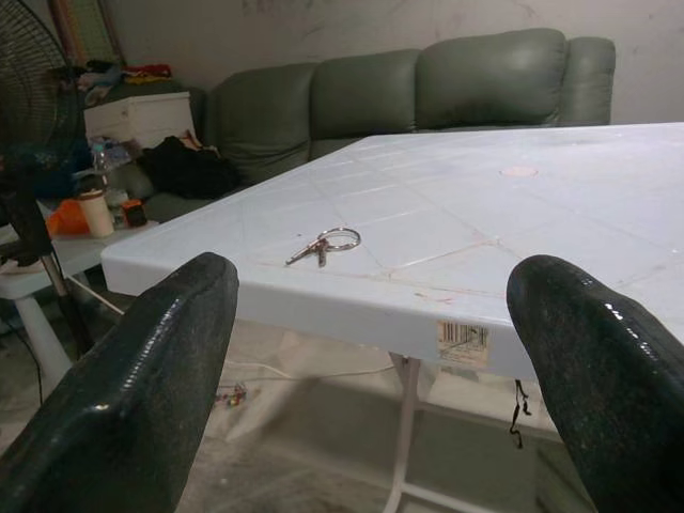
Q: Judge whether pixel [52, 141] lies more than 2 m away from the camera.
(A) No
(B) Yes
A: (A) No
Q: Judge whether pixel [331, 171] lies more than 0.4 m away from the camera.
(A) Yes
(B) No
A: (A) Yes
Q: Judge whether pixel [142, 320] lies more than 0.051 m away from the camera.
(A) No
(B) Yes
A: (B) Yes
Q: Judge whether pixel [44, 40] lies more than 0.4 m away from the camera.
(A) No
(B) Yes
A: (B) Yes
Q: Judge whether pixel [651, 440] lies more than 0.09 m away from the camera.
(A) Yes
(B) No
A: (B) No
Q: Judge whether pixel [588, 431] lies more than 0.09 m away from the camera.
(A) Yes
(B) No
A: (B) No
